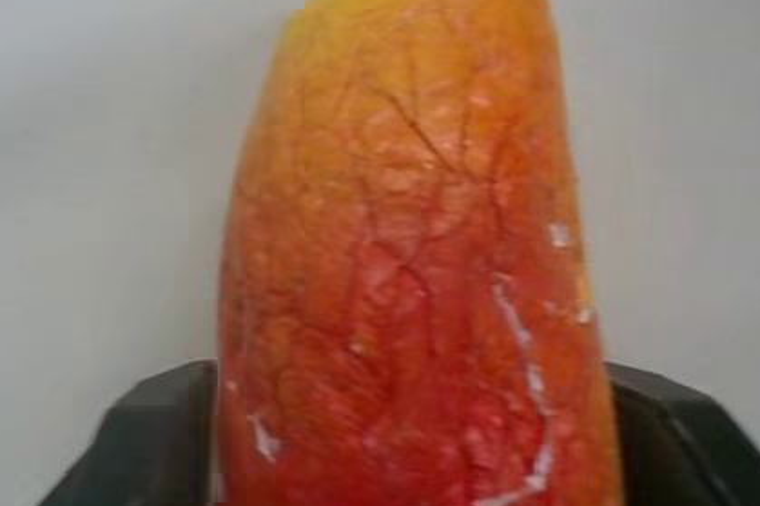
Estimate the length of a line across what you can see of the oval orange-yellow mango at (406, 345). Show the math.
True span: about 3.9 cm
Edge pixels: (220, 343), (599, 348)
Span in pixels = sqrt((599 - 220)^2 + (348 - 343)^2) = 379 px
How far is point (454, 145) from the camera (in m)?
0.07
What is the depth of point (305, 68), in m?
0.08
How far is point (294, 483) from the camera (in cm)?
6.8
